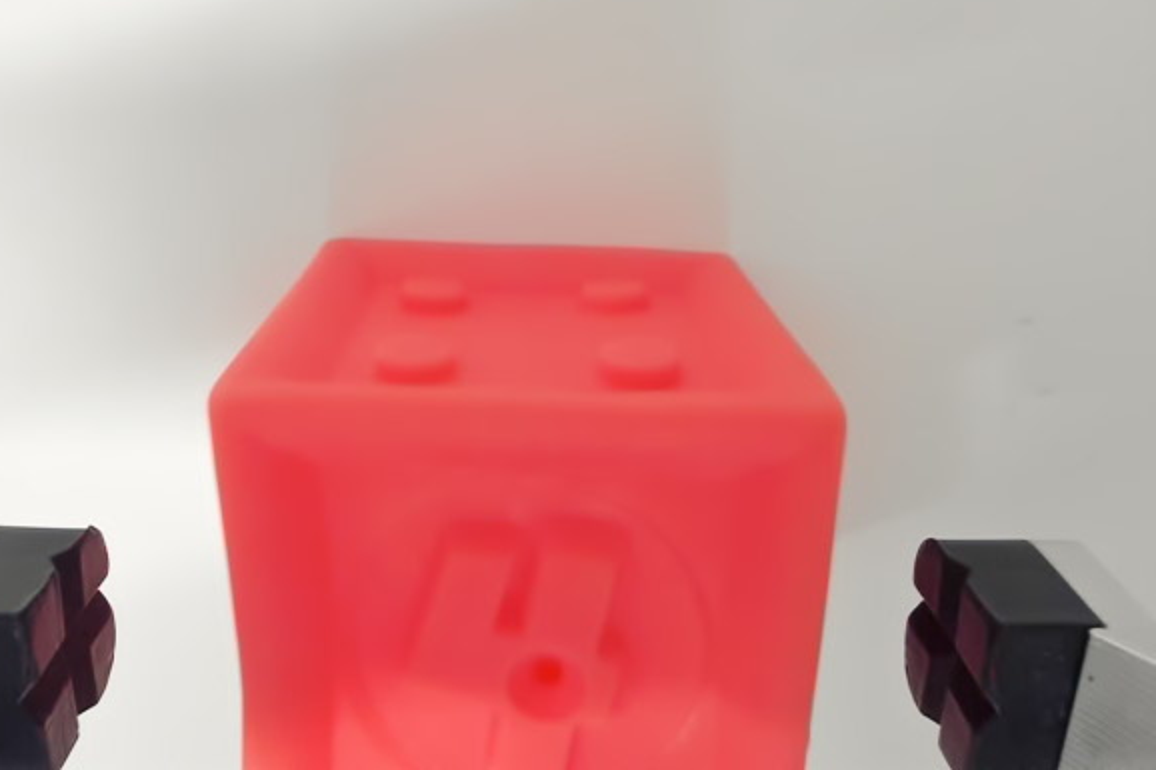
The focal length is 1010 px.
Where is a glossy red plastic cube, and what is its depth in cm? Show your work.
Location: (527, 479)
Edges: (223, 505), (835, 505)
Size in the image = 835 − 223 = 612 px
Real size ≈ 5.3 cm
Distance from the camera = focal length × real size ÷ size in the image = 1010 × 5.3 ÷ 612 = 8.7 cm
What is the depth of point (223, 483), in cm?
8.7
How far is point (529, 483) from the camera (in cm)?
9.0
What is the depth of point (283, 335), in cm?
9.9
